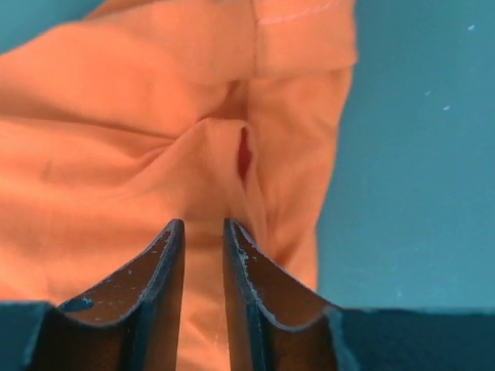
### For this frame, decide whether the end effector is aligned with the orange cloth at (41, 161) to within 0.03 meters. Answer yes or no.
no

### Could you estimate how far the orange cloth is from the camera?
The camera is 0.158 meters from the orange cloth.

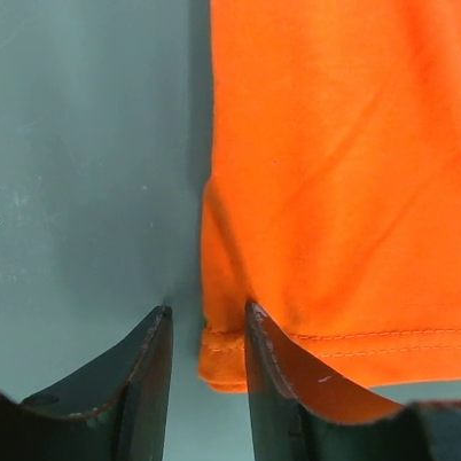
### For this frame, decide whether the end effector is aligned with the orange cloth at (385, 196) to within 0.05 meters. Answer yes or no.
no

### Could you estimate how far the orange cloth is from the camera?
The camera is 0.142 meters from the orange cloth.

